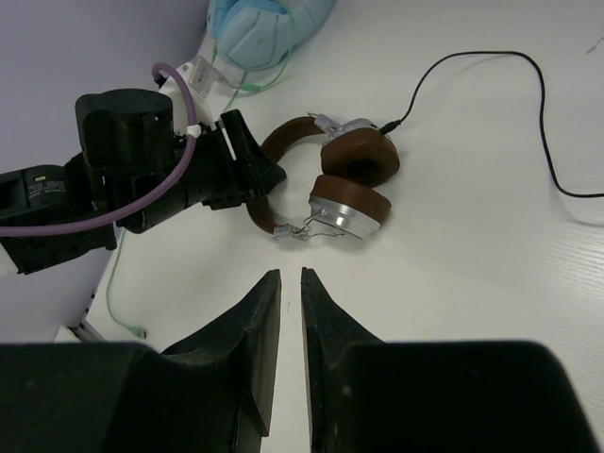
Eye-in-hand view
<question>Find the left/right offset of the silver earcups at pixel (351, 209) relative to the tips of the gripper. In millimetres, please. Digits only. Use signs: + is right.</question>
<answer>50</answer>
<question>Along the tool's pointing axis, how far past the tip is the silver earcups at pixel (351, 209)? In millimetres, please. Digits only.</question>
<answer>155</answer>
